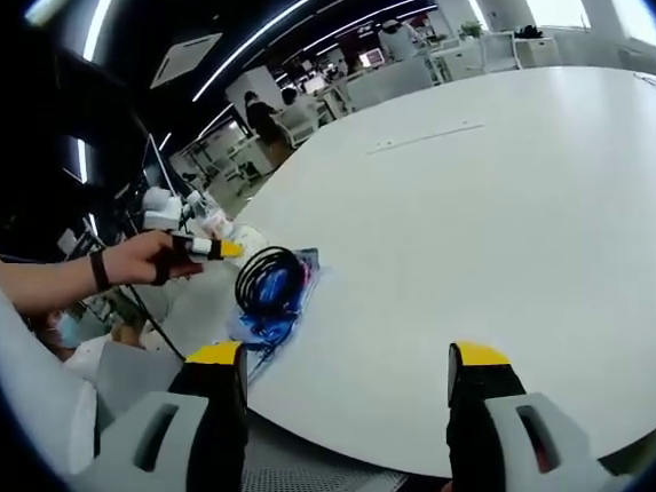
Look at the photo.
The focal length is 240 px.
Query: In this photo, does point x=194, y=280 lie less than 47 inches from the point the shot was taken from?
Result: Yes
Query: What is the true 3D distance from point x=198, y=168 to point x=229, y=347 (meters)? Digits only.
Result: 5.669
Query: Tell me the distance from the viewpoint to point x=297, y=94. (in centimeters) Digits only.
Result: 286.4
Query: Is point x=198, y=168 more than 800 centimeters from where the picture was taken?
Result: No
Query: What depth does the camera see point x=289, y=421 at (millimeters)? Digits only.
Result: 191
